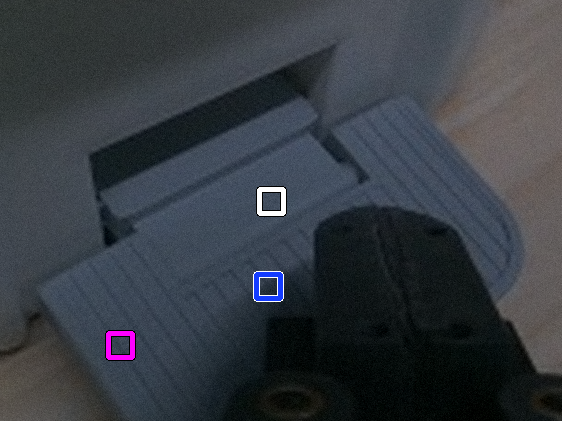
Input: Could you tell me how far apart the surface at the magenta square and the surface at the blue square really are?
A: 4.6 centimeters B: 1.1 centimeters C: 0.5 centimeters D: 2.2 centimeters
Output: D: 2.2 centimeters
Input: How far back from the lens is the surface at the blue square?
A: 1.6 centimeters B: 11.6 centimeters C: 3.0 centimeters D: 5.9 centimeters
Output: B: 11.6 centimeters
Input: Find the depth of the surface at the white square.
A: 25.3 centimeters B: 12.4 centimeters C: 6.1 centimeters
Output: B: 12.4 centimeters
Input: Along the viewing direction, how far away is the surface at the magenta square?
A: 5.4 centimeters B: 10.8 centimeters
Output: B: 10.8 centimeters
